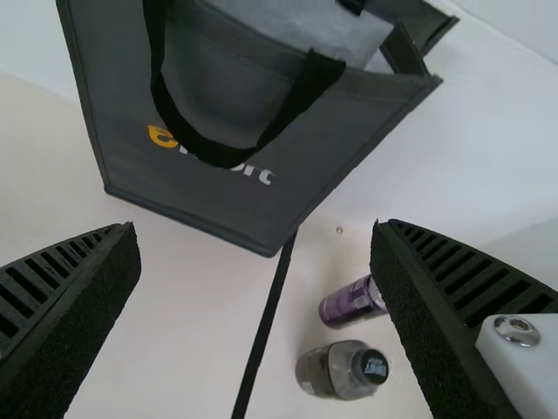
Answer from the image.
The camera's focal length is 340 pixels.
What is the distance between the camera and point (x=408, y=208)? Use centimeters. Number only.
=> 58.5
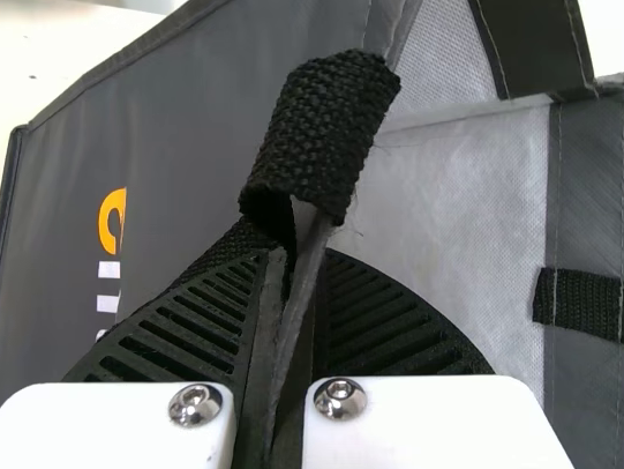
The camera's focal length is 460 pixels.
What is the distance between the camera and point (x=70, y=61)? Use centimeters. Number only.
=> 58.3
